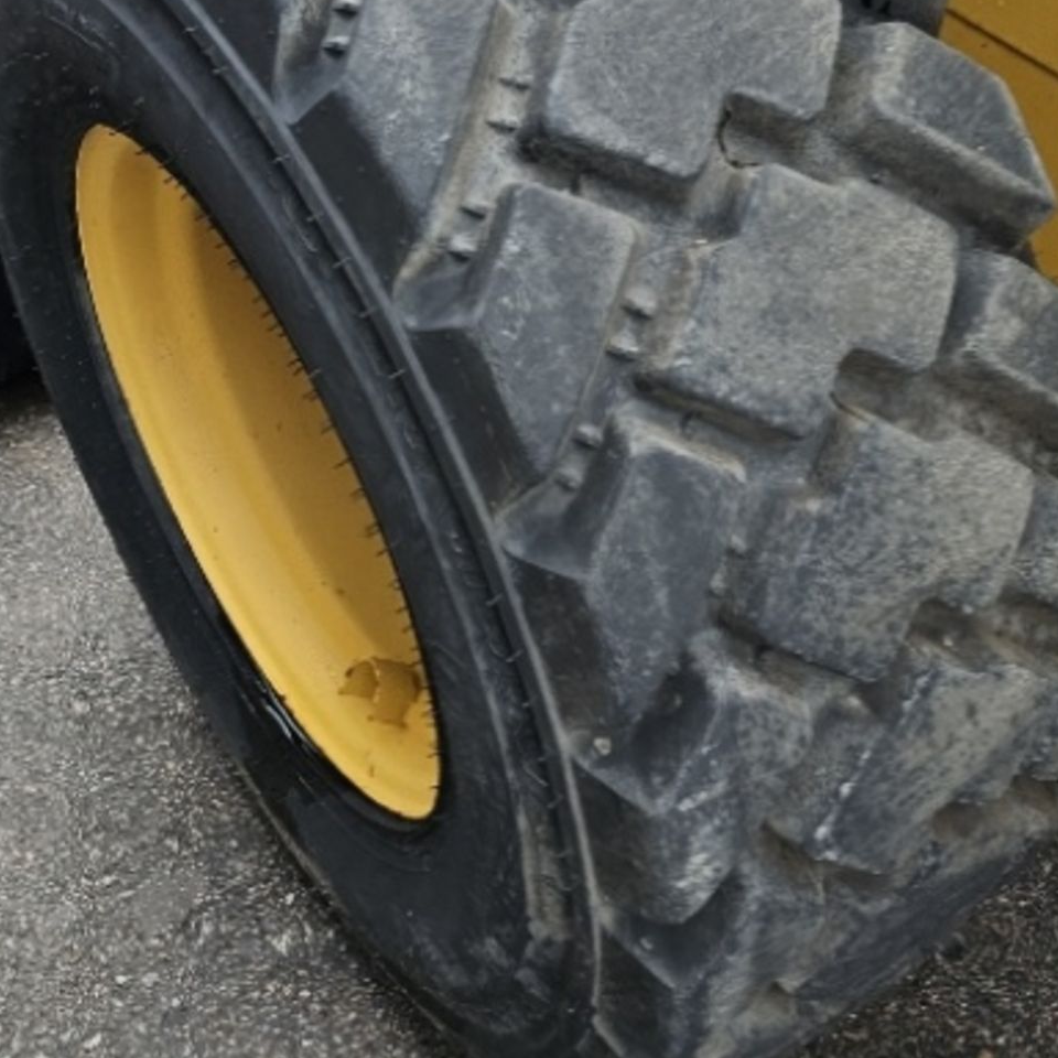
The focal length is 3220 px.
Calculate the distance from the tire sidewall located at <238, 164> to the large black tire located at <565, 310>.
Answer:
21 cm
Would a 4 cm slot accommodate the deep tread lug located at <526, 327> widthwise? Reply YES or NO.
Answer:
NO
